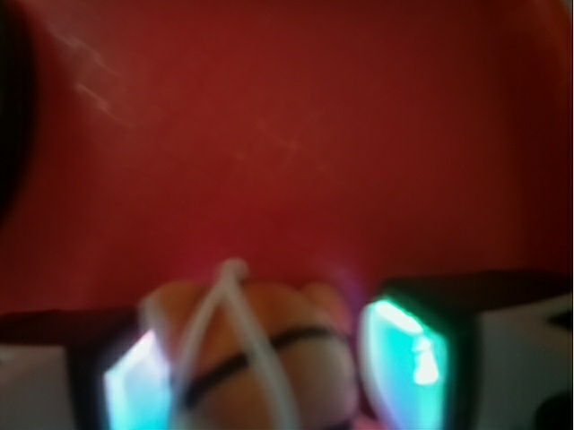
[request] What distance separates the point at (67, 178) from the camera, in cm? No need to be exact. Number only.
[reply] 7
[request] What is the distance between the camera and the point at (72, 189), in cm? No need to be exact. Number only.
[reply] 7
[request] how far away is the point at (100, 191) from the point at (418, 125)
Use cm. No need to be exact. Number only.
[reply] 8
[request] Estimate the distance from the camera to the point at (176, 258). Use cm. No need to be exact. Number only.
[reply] 7
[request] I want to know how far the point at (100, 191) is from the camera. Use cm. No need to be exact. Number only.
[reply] 7
